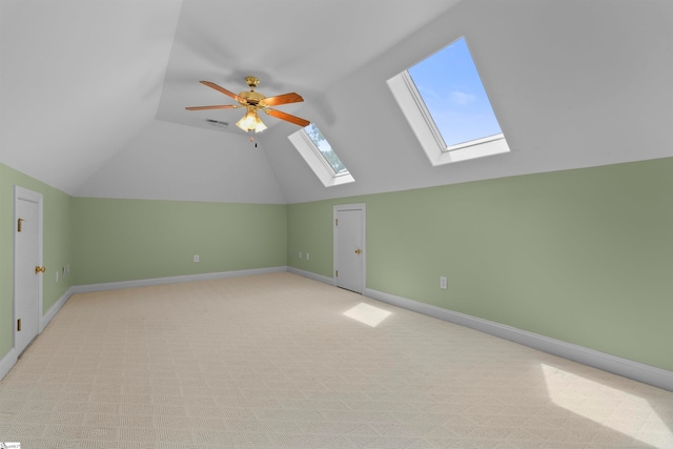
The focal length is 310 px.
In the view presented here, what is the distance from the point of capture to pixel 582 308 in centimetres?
273

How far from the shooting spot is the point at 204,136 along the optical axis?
17.8 ft

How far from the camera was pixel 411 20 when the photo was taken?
2568mm

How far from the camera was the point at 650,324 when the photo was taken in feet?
7.75

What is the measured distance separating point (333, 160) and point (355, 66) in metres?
2.50

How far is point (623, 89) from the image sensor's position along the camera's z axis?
2137mm

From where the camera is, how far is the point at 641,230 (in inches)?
93.8

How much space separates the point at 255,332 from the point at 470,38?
354 cm

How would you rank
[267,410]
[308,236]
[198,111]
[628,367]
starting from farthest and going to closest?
[308,236] → [198,111] → [628,367] → [267,410]

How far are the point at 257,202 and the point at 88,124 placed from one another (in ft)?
13.7

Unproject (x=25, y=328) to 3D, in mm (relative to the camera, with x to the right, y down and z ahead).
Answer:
(-2996, 1004, 2961)

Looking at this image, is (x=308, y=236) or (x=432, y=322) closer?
(x=432, y=322)

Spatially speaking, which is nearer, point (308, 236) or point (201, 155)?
point (201, 155)

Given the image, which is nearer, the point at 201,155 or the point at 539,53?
the point at 539,53

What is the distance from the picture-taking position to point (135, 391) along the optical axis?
7.30ft

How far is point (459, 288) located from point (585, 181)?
5.63 feet

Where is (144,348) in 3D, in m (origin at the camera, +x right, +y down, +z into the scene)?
(-1.88, 1.22, 3.02)

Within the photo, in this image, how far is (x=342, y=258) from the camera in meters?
5.77

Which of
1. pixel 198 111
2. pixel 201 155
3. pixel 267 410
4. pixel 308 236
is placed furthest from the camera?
pixel 308 236

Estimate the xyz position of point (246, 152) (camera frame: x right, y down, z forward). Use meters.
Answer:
(-1.77, -1.41, 6.05)

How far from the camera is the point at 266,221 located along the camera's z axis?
739 centimetres

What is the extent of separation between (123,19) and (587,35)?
304cm

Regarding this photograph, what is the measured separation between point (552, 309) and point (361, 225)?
9.83 feet
